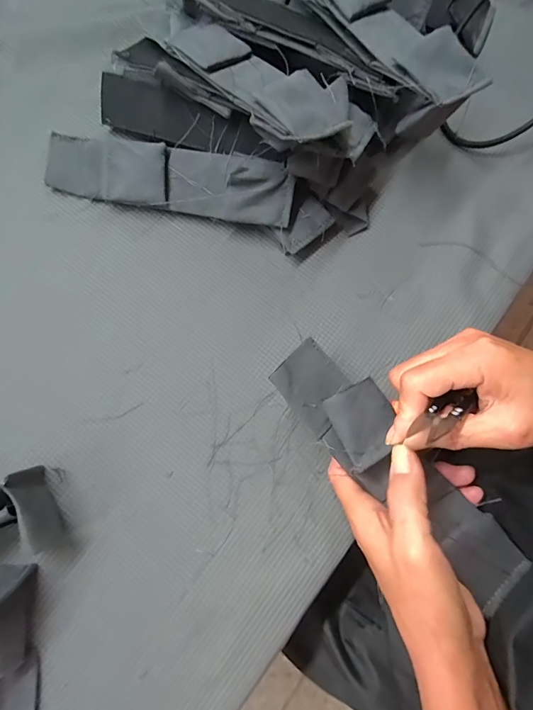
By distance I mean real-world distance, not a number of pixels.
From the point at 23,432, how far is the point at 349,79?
0.35 m

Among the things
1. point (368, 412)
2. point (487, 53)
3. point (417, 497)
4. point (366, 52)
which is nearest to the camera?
point (417, 497)

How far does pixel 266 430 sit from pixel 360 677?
0.22 metres

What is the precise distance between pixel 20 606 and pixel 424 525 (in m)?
0.25

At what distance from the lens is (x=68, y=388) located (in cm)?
30.9

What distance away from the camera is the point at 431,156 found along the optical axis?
1.148 ft

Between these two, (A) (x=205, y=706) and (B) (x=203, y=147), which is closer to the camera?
(A) (x=205, y=706)

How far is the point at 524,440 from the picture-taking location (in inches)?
8.05

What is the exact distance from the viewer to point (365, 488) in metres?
0.26

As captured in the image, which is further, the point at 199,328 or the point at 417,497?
the point at 199,328

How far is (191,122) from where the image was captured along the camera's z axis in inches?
12.29

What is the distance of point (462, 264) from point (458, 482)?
0.577ft

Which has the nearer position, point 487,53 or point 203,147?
point 203,147

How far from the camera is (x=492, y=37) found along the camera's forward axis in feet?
1.23

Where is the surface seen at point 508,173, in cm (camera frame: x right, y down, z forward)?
(20.9, -15.7, 34.7)

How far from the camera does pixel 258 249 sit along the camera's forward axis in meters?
0.33

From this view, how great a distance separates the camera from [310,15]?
305 mm

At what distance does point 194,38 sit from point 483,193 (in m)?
0.26

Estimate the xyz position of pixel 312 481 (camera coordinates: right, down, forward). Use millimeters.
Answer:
(34, 92, 293)

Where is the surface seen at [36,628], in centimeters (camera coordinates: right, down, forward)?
(-15.4, 18.3, 26.9)

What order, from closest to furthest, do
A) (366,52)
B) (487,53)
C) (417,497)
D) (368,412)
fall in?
(417,497)
(368,412)
(366,52)
(487,53)

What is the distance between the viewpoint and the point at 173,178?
315 mm

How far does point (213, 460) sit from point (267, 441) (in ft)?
0.14
